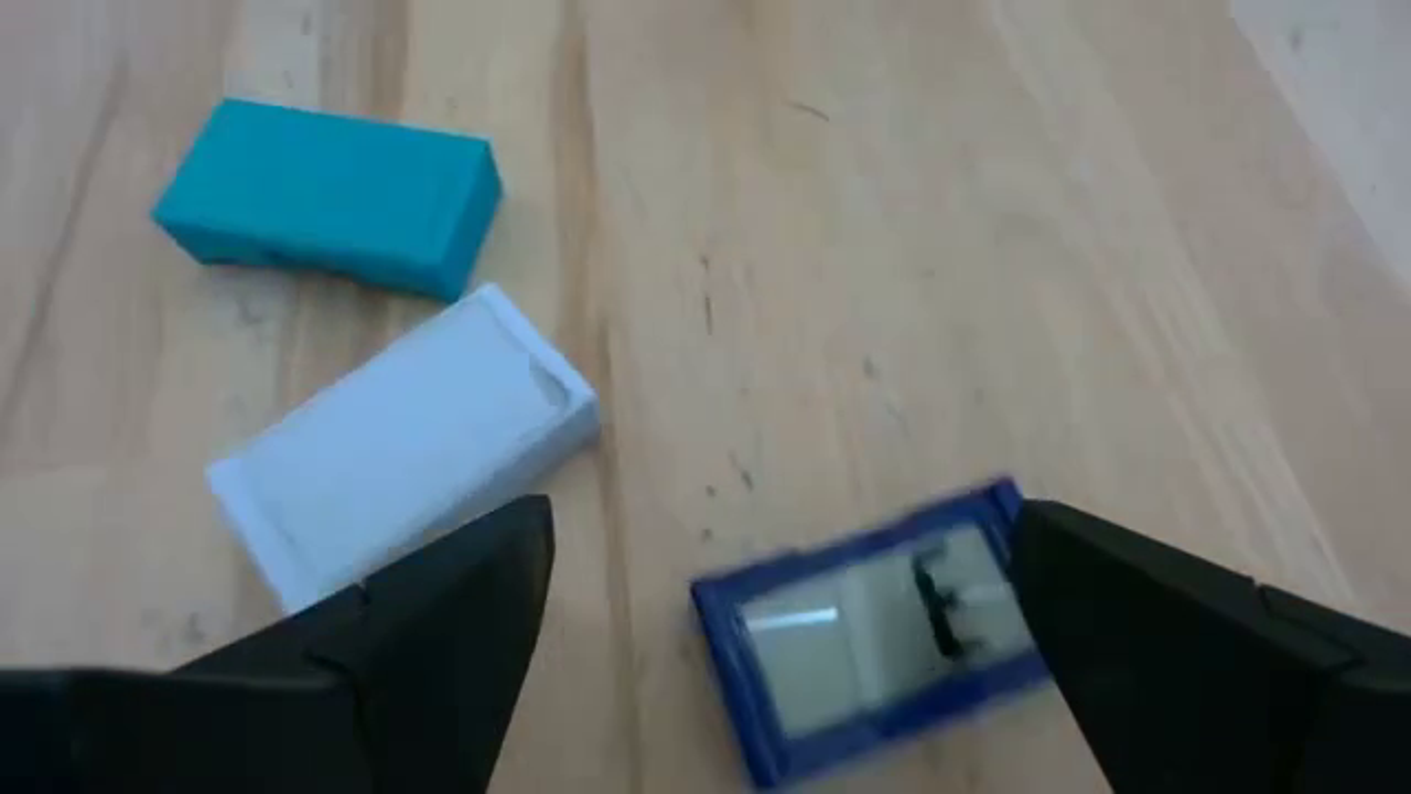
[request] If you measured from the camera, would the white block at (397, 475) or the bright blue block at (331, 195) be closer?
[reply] the white block
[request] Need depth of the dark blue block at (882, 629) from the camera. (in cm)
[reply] 11.7 centimeters
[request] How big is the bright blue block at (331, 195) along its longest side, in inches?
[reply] 2.5 inches
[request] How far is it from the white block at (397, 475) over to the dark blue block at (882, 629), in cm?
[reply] 8.6 centimeters
